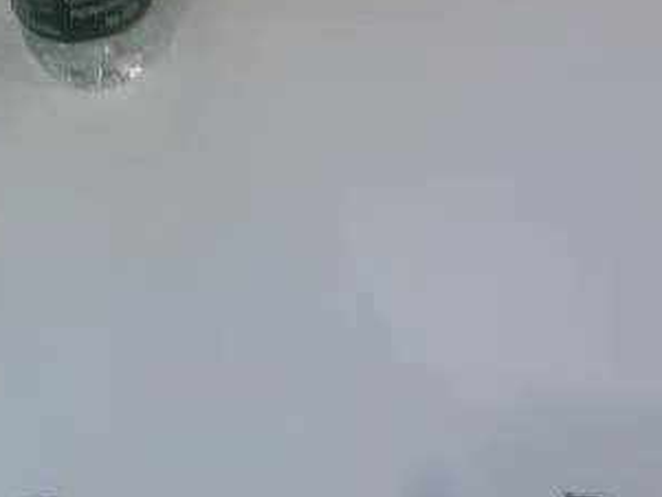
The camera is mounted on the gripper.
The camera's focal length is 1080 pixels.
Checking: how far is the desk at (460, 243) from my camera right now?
16.3 in
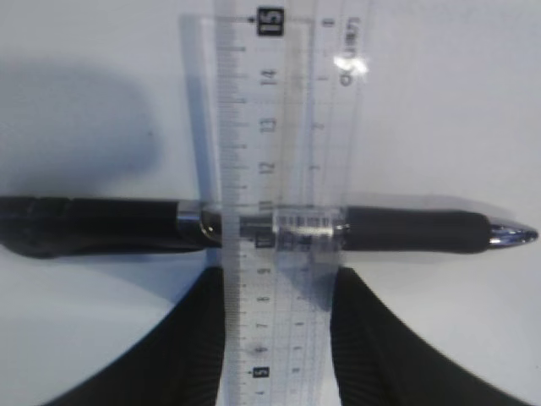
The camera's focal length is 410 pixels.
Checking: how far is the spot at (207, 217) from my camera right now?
4.1 in
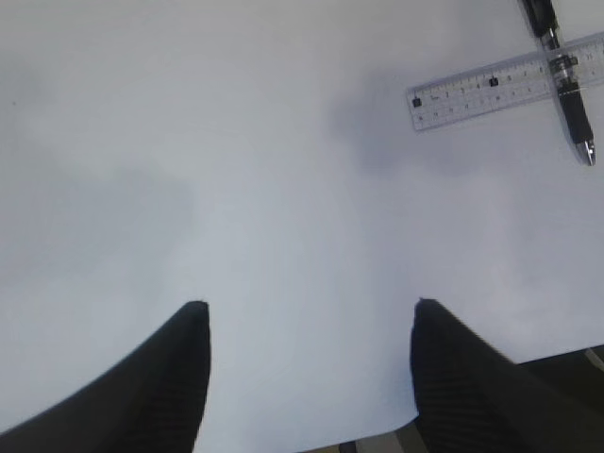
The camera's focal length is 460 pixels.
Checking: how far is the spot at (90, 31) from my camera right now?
12.4 in
